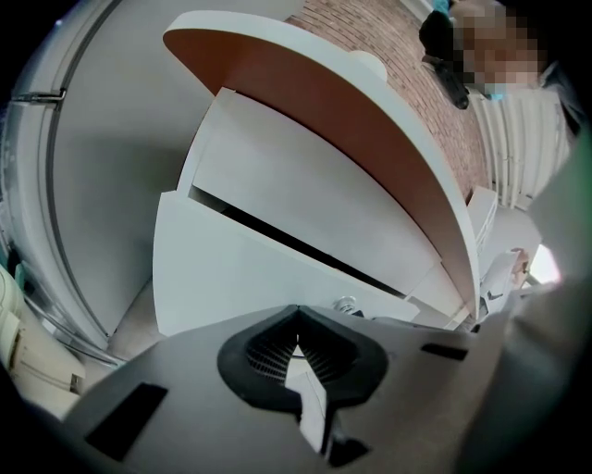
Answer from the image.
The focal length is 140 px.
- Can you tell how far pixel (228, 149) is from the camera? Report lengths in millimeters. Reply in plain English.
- Seen from the camera, pixel (228, 149) lies at a depth of 88 mm.
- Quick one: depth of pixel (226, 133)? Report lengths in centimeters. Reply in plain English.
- Pixel (226, 133) lies at roughly 8.3 cm from the camera.
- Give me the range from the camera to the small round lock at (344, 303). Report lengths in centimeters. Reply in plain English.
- In this image, the depth of the small round lock at (344, 303) is roughly 11.8 cm.
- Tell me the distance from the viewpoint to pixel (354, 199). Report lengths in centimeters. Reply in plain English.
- Pixel (354, 199) sits 11.0 cm from the camera.
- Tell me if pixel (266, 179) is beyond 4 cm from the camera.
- yes
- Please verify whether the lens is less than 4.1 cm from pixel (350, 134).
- no
